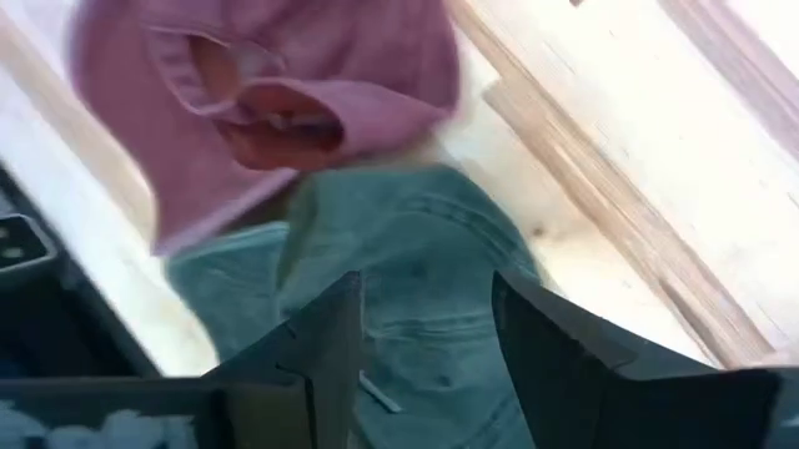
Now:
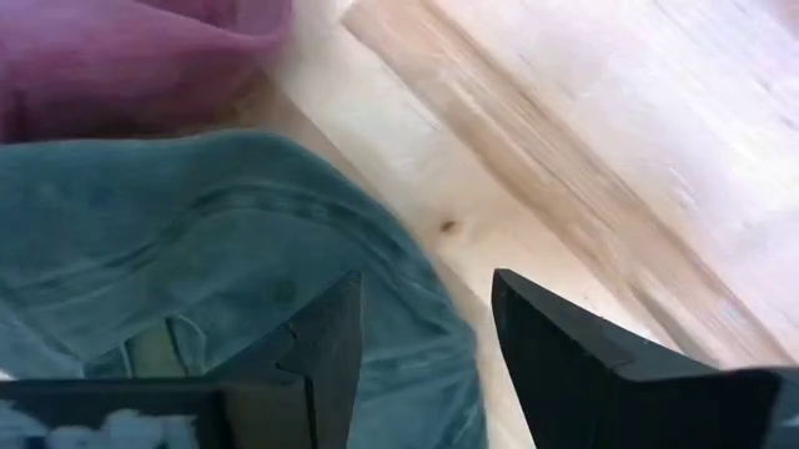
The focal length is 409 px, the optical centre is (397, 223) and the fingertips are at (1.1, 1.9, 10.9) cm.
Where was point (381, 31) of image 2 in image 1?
[508, 105]
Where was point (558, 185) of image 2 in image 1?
[615, 210]
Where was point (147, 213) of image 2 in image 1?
[361, 211]
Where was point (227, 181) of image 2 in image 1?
[412, 194]
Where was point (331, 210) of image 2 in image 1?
[469, 216]
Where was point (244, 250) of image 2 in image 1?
[403, 237]
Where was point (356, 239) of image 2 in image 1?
[482, 236]
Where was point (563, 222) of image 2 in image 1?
[616, 235]
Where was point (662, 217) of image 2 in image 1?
[682, 236]
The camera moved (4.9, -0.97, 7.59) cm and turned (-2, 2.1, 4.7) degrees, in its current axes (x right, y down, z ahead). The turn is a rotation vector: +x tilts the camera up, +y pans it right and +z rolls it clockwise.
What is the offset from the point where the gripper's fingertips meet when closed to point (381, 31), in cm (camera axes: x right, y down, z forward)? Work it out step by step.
Same point in image 1: (508, 105)
Lens distortion: small
Without the rotation = (508, 105) rotated by (2, -2.1, -4.7) degrees = (483, 82)
Shift in x = 483 - 381 = 102 px
Pixels from centre = 483 - 397 = 86 px
Depth = (focal length * move right - pixels from centre * move ahead) / shift = (409 * 4.9 - 86 * 7.59) / 102 = (2004.1 - 652.74) / 102 = 1351.36 / 102 = 13.2 cm
Right of the camera = (x - centre x) * depth / focal length = (381 - 397) * 13.2 / 409 = -0.5 cm
Down from the camera = (y - centre y) * depth / focal length = (31 - 223) * 13.2 / 409 = -6.2 cm
From the fingertips = (right, down, depth) - fingertips = (-0.5, -6.2, 13.2) - (1.1, 1.9, 10.9) = (-1.6, -8.1, 2.3) cm
If I closed now, would that point be between the fingertips? no
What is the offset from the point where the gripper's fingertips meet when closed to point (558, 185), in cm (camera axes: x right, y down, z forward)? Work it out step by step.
Same point in image 1: (615, 210)
Lens distortion: small, but the shift is too small to rely on once the turn is undone
Depth: about 12.8 cm
Right of the camera = (x - centre x) * depth / focal length = (558 - 397) * 12.8 / 409 = 5.0 cm
Down from the camera = (y - centre y) * depth / focal length = (185 - 223) * 12.8 / 409 = -1.2 cm
From the fingertips = (right, down, depth) - fingertips = (5.0, -1.2, 12.8) - (1.1, 1.9, 10.9) = (3.9, -3.1, 1.9) cm
If I closed now, would that point be between the fingertips? no
